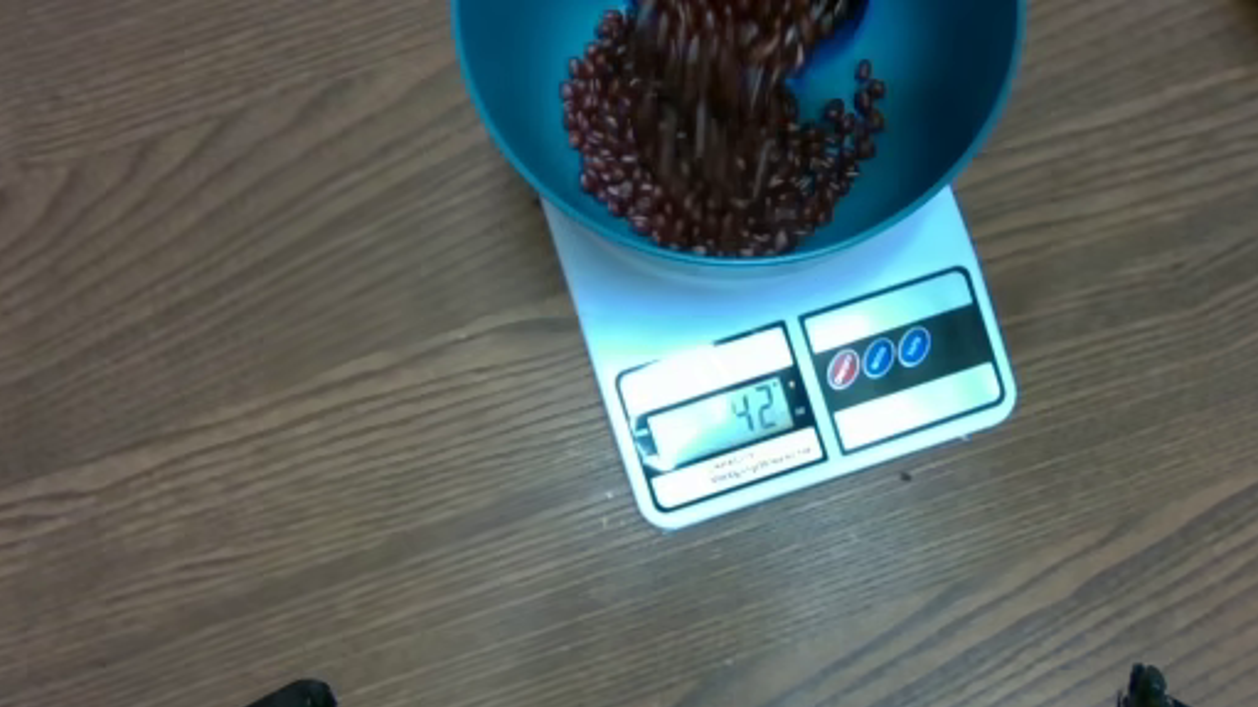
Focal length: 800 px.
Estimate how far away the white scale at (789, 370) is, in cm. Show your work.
Real size ≈ 15.0 cm
Edge pixels: (597, 372), (973, 255)
Apparent size = √((973 - 597)² + (372 - 255)²) = 394 px
Depth = focal length · real size / apparent size = 800 · 15.0 / 394 = 30.5 cm
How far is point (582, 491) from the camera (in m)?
0.316
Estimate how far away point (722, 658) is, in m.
0.311
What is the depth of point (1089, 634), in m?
0.314
